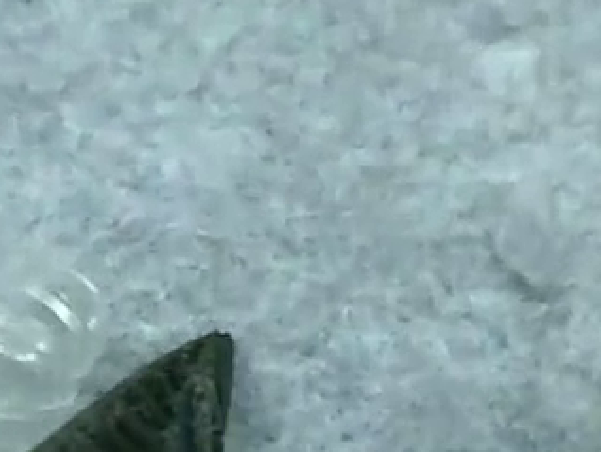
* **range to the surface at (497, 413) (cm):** 12.1
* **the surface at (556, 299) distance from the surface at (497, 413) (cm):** 1.9
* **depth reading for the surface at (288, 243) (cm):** 11.7
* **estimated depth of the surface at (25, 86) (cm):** 11.5
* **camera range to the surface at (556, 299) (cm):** 11.5
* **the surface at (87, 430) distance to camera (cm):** 10.0
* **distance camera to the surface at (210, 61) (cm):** 11.1
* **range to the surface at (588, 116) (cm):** 10.7
